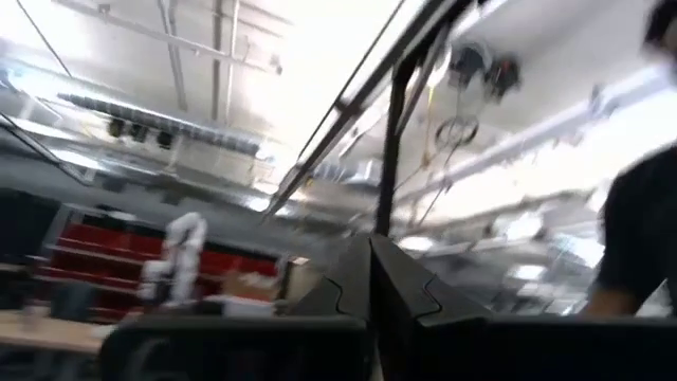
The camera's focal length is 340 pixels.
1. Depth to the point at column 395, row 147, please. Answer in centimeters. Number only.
81.0
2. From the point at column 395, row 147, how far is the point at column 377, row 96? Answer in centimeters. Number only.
72.3
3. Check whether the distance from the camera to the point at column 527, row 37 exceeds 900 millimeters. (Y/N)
Y
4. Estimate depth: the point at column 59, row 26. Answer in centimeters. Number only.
223.5
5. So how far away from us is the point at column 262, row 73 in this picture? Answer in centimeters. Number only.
215.2
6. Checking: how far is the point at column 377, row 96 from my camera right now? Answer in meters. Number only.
1.465
